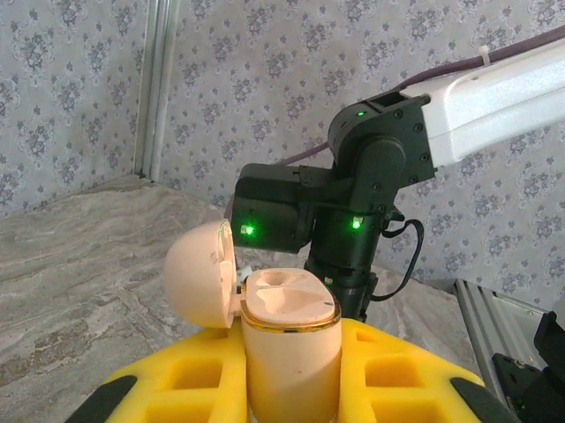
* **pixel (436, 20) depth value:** 0.565 m
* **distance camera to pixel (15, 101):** 0.473 m
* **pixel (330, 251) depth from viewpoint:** 0.261 m
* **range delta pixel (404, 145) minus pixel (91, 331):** -0.141 m
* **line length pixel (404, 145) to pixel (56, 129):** 0.556 m
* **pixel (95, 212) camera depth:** 0.564 m
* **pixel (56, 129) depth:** 0.551 m
